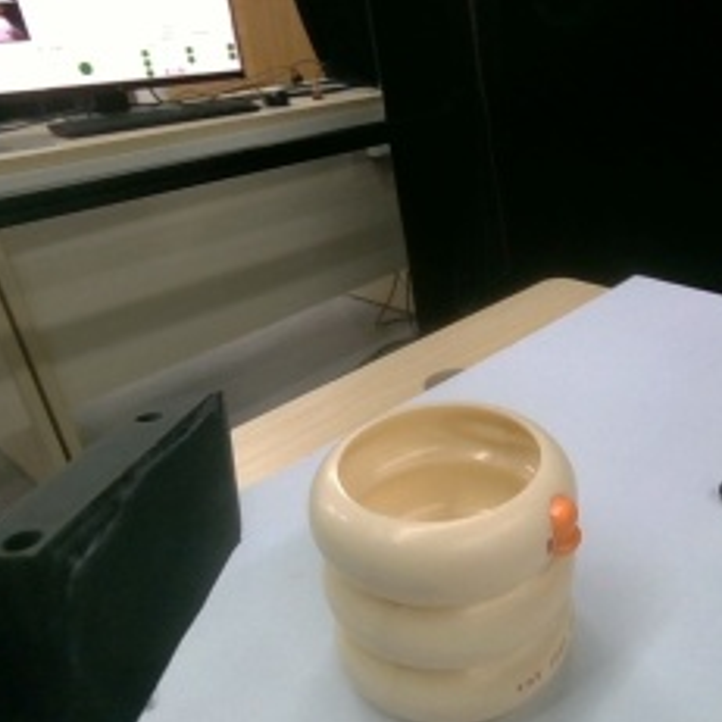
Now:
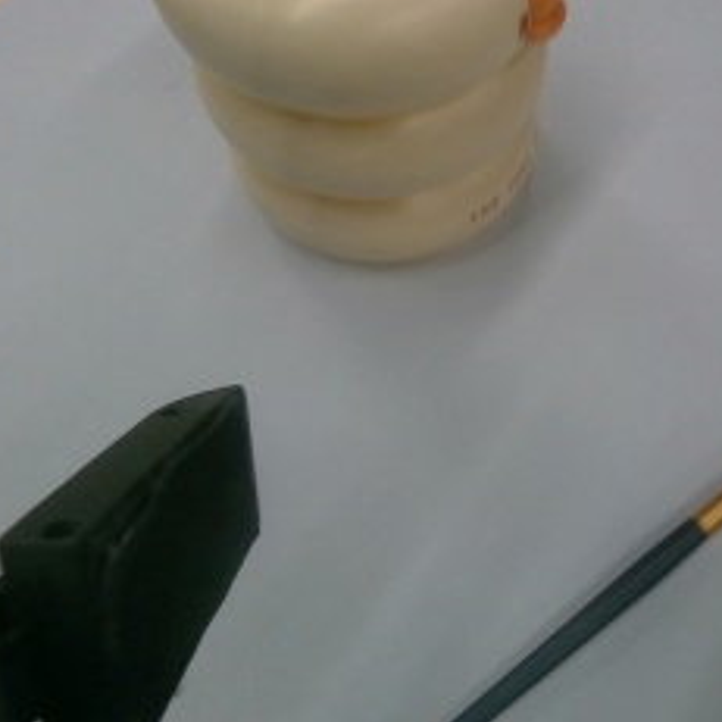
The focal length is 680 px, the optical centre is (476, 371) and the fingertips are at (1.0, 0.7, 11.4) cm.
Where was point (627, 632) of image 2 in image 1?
out of view
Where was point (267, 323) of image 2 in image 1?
out of view
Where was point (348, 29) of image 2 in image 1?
[432, 547]
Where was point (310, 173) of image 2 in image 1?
[395, 646]
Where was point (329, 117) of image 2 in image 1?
[413, 604]
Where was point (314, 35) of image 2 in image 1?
[409, 550]
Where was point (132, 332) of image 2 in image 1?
out of view
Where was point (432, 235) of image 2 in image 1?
[486, 702]
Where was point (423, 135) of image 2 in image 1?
[481, 620]
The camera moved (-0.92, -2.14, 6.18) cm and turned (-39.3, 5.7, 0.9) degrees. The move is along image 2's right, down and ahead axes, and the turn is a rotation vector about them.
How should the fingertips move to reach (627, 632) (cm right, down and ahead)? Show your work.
Match in image 1: out of view, so can't triangulate
Depth by eye ≈ 18.4 cm
Right of the camera = (x − centre x) × depth / focal length = (627 − 476) × 18.4 / 680 = 4.1 cm
Down from the camera = (y − centre y) × depth / focal length = (632 − 371) × 18.4 / 680 = 7.1 cm
From the fingertips = (right, down, depth) − fingertips = (4.1, 7.1, 18.4) − (1.0, 0.7, 11.4) = (3.1, 6.4, 7.0) cm
Between the fingers? no
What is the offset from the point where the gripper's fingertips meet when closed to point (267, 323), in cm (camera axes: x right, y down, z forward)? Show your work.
Match in image 1: out of view, so can't triangulate
Depth by eye ≈ 21.9 cm
Right of the camera = (x − centre x) × depth / focal length = (267 − 476) × 21.9 / 680 = -6.7 cm
Down from the camera = (y − centre y) × depth / focal length = (323 − 371) × 21.9 / 680 = -1.5 cm
From the fingertips = (right, down, depth) − fingertips = (-6.7, -1.5, 21.9) − (1.0, 0.7, 11.4) = (-7.7, -2.2, 10.5) cm
Between the fingers? no
